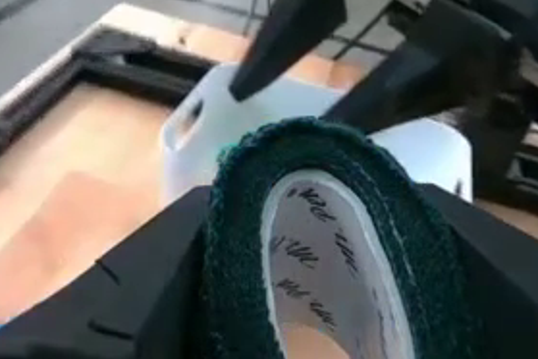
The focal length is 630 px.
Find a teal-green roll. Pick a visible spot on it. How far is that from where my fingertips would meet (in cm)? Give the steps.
Where the fingertips would meet: pixel (319, 207), depth ~ 11.0 cm
Teal-green roll: pixel (326, 265), depth ~ 9.8 cm
Forward = object depth - fingertip depth = 9.8 - 11.0 = -1.2 cm
Right of the fingertips ~ 0.0 cm
Down from the fingertips ~ 0.7 cm
Total distance = sqrt(forward**2 + right**2 + down**2) = sqrt((-1.2)**2 + 0.0**2 + 0.7**2) = 1.4 cm
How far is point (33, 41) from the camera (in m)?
2.320
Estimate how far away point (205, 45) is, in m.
0.658
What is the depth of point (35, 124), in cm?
49.7
